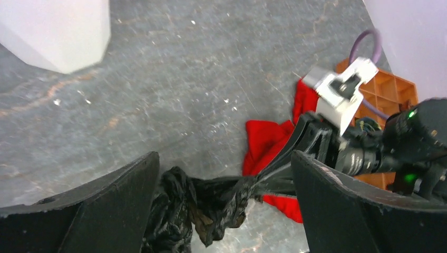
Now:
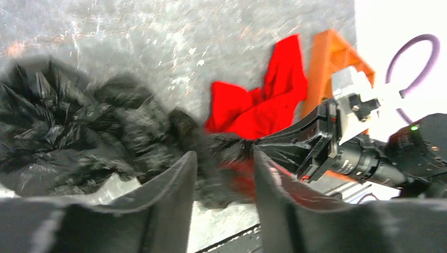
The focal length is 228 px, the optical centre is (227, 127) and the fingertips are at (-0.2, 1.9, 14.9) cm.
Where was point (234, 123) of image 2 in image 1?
[269, 152]
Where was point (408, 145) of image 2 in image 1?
[407, 131]
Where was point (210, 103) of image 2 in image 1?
[246, 139]
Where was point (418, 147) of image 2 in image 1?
[418, 133]
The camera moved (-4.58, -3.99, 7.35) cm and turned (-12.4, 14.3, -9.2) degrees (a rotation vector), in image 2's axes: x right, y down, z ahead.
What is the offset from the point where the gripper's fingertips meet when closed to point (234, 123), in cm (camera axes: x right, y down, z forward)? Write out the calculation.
Match in image 1: (269, 152)
Lens distortion: small
With the camera's turn undone = (269, 152) rotated by (12.4, -14.3, 9.2) degrees = (211, 104)
Shift in x = 211 - 234 = -23 px
Pixels from centre = 211 - 227 = -16 px
Depth = (focal length * move right - pixels from centre * move ahead) / shift = (228 * (-4.58) - (-16) * 7.35) / (-23) = (-1044.24 - (-117.6)) / (-23) = -926.64 / (-23) = 40.3 cm
Right of the camera = (x - centre x) * depth / focal length = (234 - 227) * 40.3 / 228 = 1.2 cm
Down from the camera = (y - centre y) * depth / focal length = (123 - 127) * 40.3 / 228 = -0.7 cm
From the fingertips = (right, down, depth) - fingertips = (1.2, -0.7, 40.3) - (-0.2, 1.9, 14.9) = (1.4, -2.6, 25.4) cm
If I closed now, would that point be between the fingertips? no
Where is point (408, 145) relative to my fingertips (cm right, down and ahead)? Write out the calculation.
Match in image 1: (407, 131)
Lens distortion: small
With the camera's turn undone = (407, 131) rotated by (12.4, -14.3, 9.2) degrees = (331, 105)
Shift in x = 331 - 408 = -77 px
Pixels from centre = 331 - 227 = 104 px
Depth = (focal length * move right - pixels from centre * move ahead) / shift = (228 * (-4.58) - 104 * 7.35) / (-77) = (-1044.24 - 764.4) / (-77) = -1808.64 / (-77) = 23.5 cm
Right of the camera ≈ 19.0 cm
Down from the camera ≈ 1.9 cm
From the fingertips = (right, down, depth) - fingertips = (19.0, 1.9, 23.5) - (-0.2, 1.9, 14.9) = (19.2, 0.0, 8.6) cm
If I closed now, would that point be between the fingertips? no
